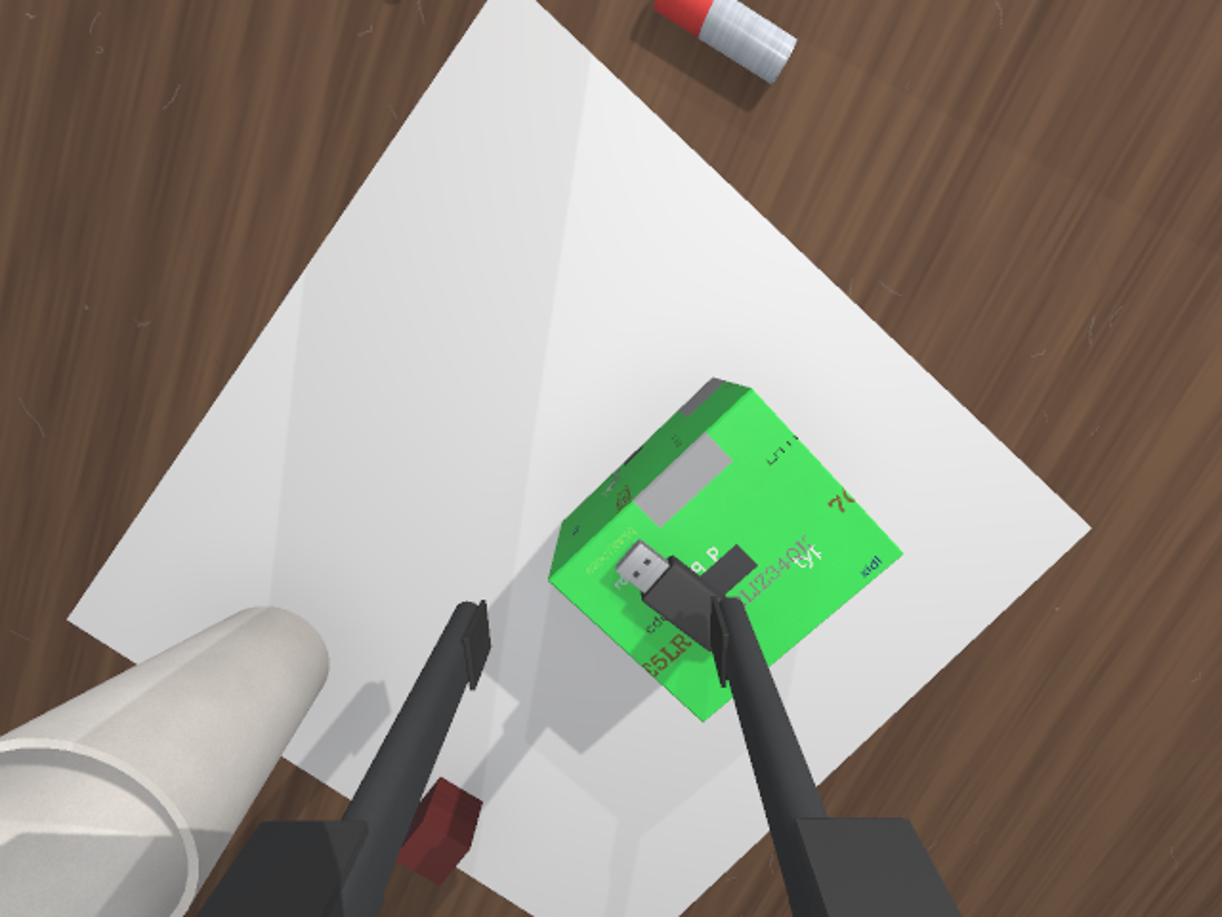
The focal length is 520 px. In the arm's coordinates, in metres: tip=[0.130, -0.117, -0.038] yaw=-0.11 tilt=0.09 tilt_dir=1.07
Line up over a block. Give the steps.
Block: at (440, 831)
Spot straight below the gripper: (599, 595)
Error right in the picture ≈ -0.076 m
Error up in the picture ≈ -0.128 m
Picture right, in the arm's axes = (cos(yaw), sin(yaw)) = (cos(-0.11), sin(-0.11)) = (0.994, -0.110)
Picture up, in the arm's axes = (-sin(yaw), cos(yaw)) = (0.110, 0.994)
Move = error right × picture right + error up × picture up = -0.076 × (0.994, -0.110) + (-0.128) × (0.110, 0.994) = (-0.090, -0.119) m
Target = tip + move = (0.130, -0.117) + (-0.090, -0.119) = (0.040, -0.236) m
Length of the move = √((-0.090)² + (-0.119)²) = 0.149 m
Lined up before the move (within 0.02 m)? 0.149 ≥ 0.02, so no
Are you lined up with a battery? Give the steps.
Battery: at (734, 33)
Spot straight below the gripper: (599, 595)
Error right in the picture ≈ 0.052 m
Error up in the picture ≈ 0.183 m
Picture right, in the arm's axes = (cos(yaw), sin(yaw)) = (cos(-0.11), sin(-0.11)) = (0.994, -0.110)
Picture up, in the arm's axes = (-sin(yaw), cos(yaw)) = (0.110, 0.994)
Move = error right × picture right + error up × picture up = 0.052 × (0.994, -0.110) + 0.183 × (0.110, 0.994) = (0.072, 0.176) m
Target = tip + move = (0.130, -0.117) + (0.072, 0.176) = (0.202, 0.059) m
Length of the move = √(0.072² + 0.176²) = 0.190 m
Lined up (within 0.02 m)? 0.190 ≥ 0.02, so no
